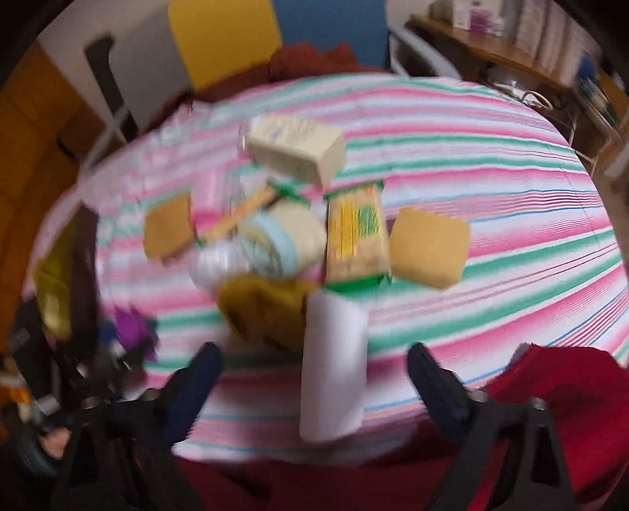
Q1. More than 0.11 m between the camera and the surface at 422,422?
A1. yep

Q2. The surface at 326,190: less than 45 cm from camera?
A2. yep

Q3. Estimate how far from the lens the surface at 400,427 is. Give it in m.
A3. around 0.16 m

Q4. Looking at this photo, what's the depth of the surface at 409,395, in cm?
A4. around 17 cm

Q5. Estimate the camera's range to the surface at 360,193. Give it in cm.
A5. around 22 cm

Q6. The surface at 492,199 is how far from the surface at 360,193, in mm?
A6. around 162 mm

